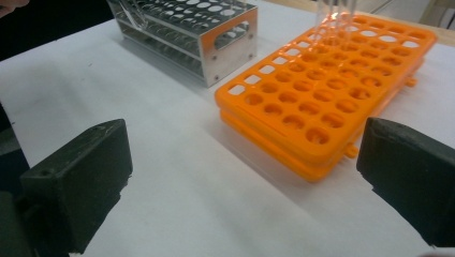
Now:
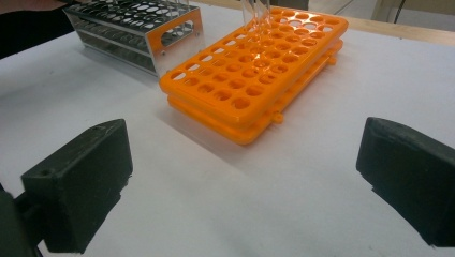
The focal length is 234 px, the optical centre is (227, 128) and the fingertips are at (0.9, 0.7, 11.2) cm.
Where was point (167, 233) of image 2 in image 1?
out of view
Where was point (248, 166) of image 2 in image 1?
[315, 207]
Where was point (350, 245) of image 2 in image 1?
out of view
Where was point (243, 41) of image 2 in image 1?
[308, 51]
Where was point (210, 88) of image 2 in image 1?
[278, 111]
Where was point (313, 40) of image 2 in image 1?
[397, 57]
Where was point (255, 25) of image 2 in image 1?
[319, 30]
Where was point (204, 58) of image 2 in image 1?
[263, 68]
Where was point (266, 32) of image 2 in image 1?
[334, 41]
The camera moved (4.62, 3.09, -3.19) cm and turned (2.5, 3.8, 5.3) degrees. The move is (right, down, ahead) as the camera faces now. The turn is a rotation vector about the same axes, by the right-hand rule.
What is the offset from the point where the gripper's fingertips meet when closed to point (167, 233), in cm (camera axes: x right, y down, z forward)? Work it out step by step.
In image 1: out of view, so can't triangulate
Estimated depth ≈ 18.7 cm
Right of the camera = (x - centre x) · depth / focal length = (167 - 227) · 18.7 / 234 = -4.8 cm
Down from the camera = (y - centre y) · depth / focal length = (233 - 128) · 18.7 / 234 = 8.4 cm
Offset = (right, down, depth) - fingertips = (-4.8, 8.4, 18.7) - (0.9, 0.7, 11.2) = (-5.7, 7.7, 7.5) cm
Is that point where the fingertips would close? no
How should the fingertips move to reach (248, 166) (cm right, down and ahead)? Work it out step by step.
In image 1: (315, 207)
Lens distortion: small
Without the rotation = (315, 207) rotated by (-2.5, -3.8, -5.3) degrees = (306, 209)
Disparity in x = 306 - 248 = 58 px
Pixels from centre = 306 - 227 = 79 px
Depth = (focal length · move right - pixels from centre · move ahead) / disparity = (234 · 4.62 - 79 · (-3.19)) / 58 = (1081.08 - (-252.01)) / 58 = 1333.09 / 58 = 23.0 cm
Right of the camera = (x - centre x) · depth / focal length = (248 - 227) · 23.0 / 234 = 2.1 cm
Down from the camera = (y - centre y) · depth / focal length = (166 - 128) · 23.0 / 234 = 3.7 cm
Offset = (right, down, depth) - fingertips = (2.1, 3.7, 23.0) - (0.9, 0.7, 11.2) = (1.2, 3.0, 11.8) cm
Is that point where the fingertips would close? no
